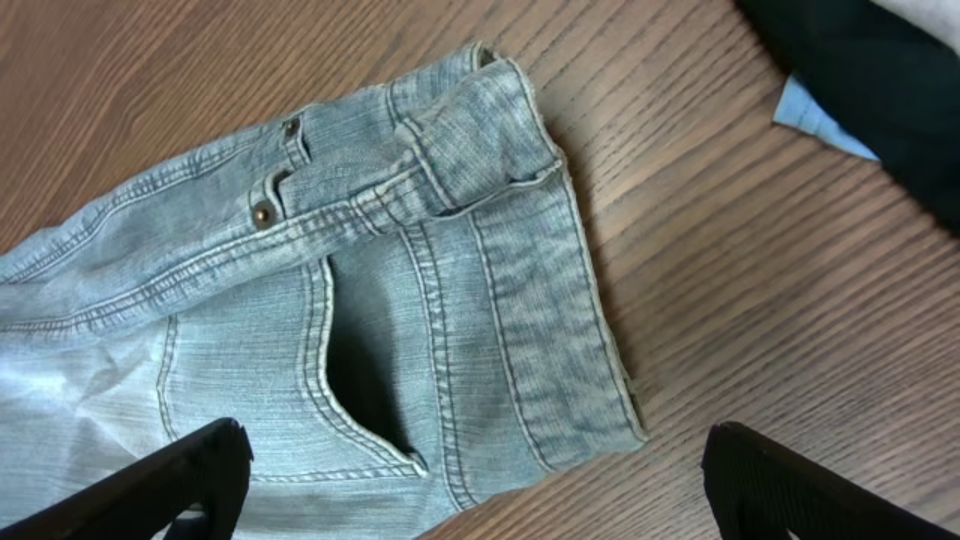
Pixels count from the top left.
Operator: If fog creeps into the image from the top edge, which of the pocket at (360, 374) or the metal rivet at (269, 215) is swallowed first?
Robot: the metal rivet
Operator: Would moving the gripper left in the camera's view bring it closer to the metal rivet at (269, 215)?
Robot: yes
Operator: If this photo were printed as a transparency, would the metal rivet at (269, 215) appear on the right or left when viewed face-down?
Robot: right
